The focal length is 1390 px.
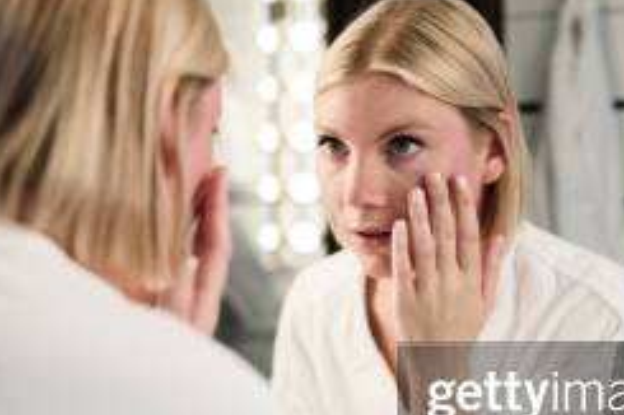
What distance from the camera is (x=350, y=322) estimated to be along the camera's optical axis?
49.6 inches

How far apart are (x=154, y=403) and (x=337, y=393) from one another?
0.61 meters

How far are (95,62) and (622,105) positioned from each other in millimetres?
523

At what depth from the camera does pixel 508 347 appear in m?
1.21

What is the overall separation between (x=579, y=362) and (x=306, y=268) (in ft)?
0.86

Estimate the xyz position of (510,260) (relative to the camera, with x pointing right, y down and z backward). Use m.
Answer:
(0.17, 0.05, -1.18)

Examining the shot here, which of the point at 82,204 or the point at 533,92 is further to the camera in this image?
the point at 533,92

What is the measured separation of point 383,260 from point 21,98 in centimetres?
49

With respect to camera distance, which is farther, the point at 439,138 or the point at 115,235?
the point at 439,138

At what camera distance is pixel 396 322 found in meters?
1.23

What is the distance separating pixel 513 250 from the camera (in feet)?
3.87

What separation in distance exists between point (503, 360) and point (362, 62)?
0.29m

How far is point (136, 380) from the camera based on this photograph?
681 mm

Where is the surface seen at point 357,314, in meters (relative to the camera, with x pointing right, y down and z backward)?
(0.04, 0.10, -1.25)

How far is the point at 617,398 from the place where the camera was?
1.19 m

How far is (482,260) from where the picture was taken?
119cm

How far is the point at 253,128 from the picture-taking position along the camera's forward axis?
127cm

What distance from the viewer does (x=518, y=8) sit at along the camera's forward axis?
1.20 meters

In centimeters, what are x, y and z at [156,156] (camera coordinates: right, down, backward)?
(-9, -3, -84)

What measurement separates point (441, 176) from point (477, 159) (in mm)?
33
